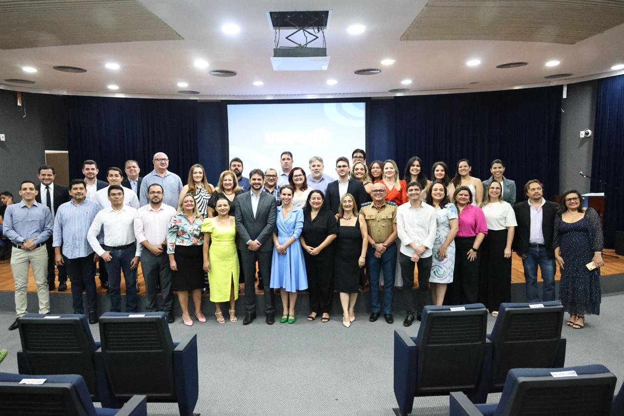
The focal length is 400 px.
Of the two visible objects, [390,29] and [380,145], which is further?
[380,145]

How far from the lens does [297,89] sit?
8.53 meters

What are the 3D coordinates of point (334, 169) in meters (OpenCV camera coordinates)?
(0.54, -0.92, 9.53)

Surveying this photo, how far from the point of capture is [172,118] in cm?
930

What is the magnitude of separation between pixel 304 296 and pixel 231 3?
3.24 metres

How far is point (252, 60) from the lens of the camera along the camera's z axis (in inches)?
242

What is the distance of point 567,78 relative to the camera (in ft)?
25.6

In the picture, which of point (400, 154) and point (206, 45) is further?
point (400, 154)

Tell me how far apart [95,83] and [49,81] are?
79cm

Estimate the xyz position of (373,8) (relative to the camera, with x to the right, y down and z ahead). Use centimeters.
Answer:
(64, -209, 415)

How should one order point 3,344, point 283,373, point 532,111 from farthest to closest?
point 532,111, point 3,344, point 283,373

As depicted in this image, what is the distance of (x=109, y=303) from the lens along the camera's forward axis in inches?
183

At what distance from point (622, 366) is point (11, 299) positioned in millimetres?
6506

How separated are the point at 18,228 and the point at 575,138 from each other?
962 cm

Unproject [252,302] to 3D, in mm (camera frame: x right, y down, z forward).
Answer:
(-661, 1042, 4395)

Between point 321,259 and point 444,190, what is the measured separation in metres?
1.49

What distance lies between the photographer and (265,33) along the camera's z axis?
4.94 metres

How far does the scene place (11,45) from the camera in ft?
16.6

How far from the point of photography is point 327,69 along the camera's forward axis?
6750 millimetres

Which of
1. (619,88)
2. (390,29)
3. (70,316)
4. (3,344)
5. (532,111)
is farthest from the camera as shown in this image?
(532,111)

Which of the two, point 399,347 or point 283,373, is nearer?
point 399,347

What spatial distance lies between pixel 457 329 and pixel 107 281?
4393 mm

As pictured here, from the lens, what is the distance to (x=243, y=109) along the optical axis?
9.26m
